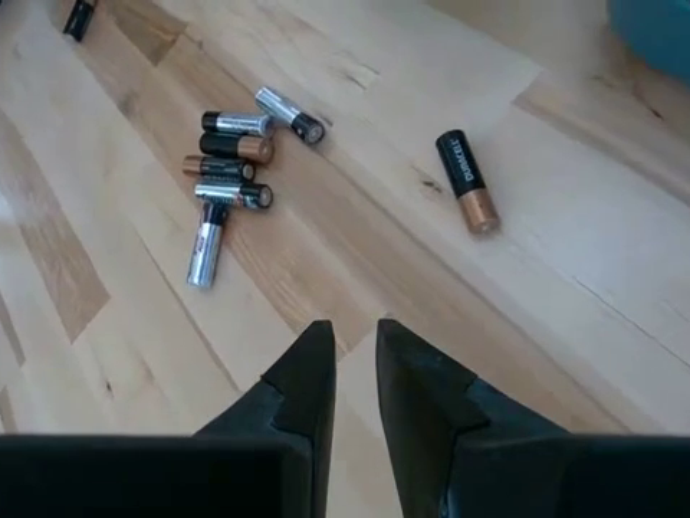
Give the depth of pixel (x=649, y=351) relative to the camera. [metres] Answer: I'd say 0.181 metres.
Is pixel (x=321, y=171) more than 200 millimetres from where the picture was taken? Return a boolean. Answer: True
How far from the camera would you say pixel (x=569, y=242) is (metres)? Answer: Looks like 0.201 metres.
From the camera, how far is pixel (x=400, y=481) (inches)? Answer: About 3.4 inches.
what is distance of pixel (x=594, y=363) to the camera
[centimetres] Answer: It's 18.7 centimetres away.
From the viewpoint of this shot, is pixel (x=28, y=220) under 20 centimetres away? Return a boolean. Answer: False
